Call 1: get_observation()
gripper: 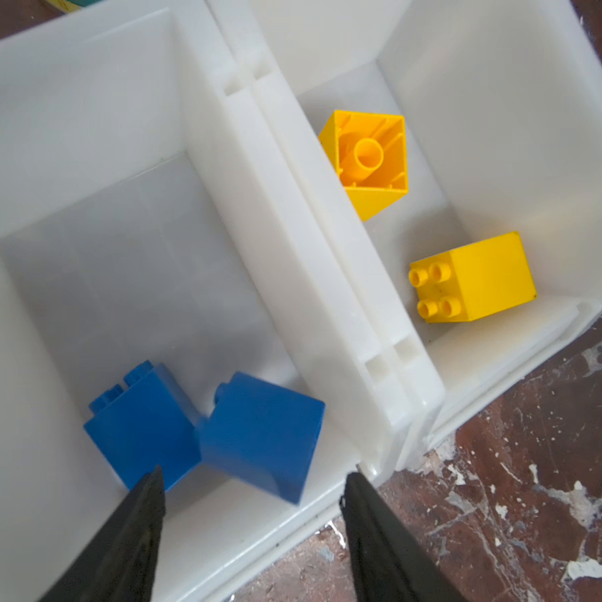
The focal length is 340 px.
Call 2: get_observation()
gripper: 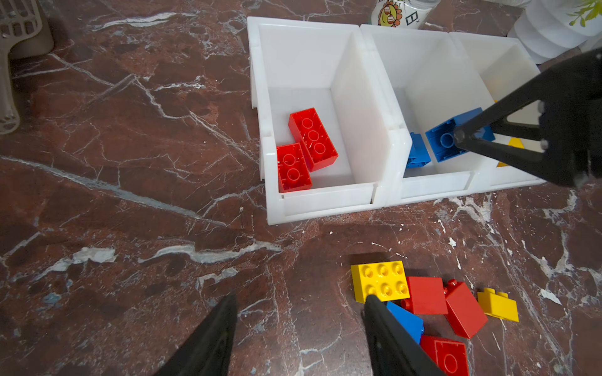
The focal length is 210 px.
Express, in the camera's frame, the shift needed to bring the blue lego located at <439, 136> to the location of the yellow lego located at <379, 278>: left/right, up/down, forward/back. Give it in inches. left by 2.6 inches; down by 5.1 inches; back by 0.5 inches
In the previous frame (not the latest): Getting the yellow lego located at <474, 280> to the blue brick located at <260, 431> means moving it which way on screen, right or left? left
